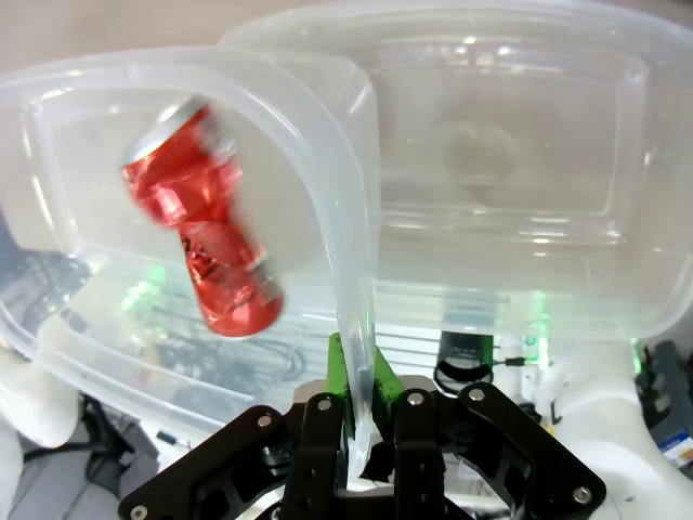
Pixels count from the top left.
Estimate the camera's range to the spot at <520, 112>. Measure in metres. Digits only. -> 0.259
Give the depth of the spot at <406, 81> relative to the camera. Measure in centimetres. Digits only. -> 27.2
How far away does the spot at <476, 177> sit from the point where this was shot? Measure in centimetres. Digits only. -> 29.7
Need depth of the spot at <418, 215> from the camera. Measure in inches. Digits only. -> 13.0
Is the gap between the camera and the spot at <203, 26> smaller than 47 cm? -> Yep.
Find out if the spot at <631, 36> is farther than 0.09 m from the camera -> Yep.
